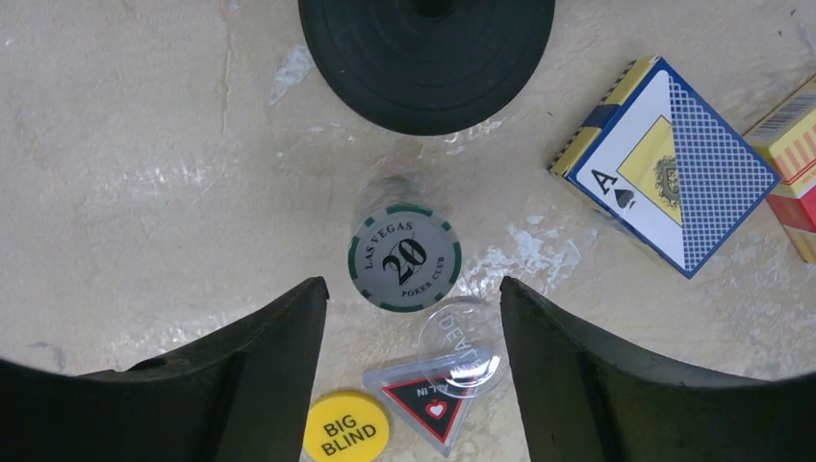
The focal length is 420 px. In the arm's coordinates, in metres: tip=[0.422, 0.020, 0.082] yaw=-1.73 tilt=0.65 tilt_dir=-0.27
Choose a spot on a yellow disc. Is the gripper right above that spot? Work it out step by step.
Yellow disc: pixel (346, 423)
Going straight down, the gripper lands at: (410, 309)
Offset right in the picture: about -0.031 m
Offset up in the picture: about -0.092 m
Picture right, in the arm's axes = (cos(yaw), sin(yaw)) = (cos(-1.73), sin(-1.73)) = (-0.159, -0.987)
Picture up, in the arm's axes = (-sin(yaw), cos(yaw)) = (0.987, -0.159)
Move = offset right * picture right + offset up * picture up = -0.031 * (-0.159, -0.987) + (-0.092) * (0.987, -0.159) = (-0.086, 0.045) m
Target = tip + move = (0.422, 0.020) + (-0.086, 0.045) = (0.336, 0.065) m
Distance to move = sqrt((-0.086)^2 + 0.045^2) = 0.097 m
Lined up (within 0.02 m)? 0.097 >= 0.02, so no
